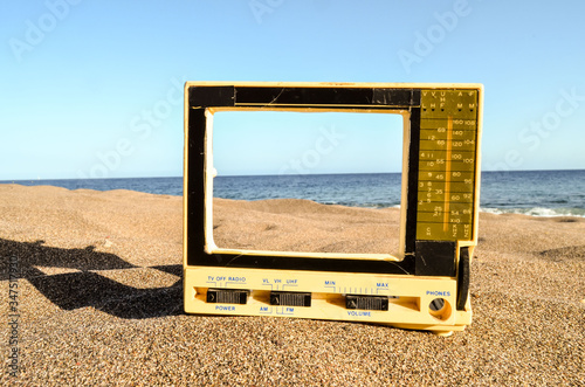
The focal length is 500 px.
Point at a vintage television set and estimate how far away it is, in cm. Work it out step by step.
Pixel: (345, 276)
Edge pixels: (184, 229), (476, 199)
Apparent size = sqrt((476 - 184)^2 + (229 - 199)^2) = 294 px
Real size: about 18.0 cm
Distance = focal length * real size / apparent size = 500 * 18.0 / 294 = 30.6 cm
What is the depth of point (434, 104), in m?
0.30
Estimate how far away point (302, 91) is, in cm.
30.9
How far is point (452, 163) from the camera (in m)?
0.30
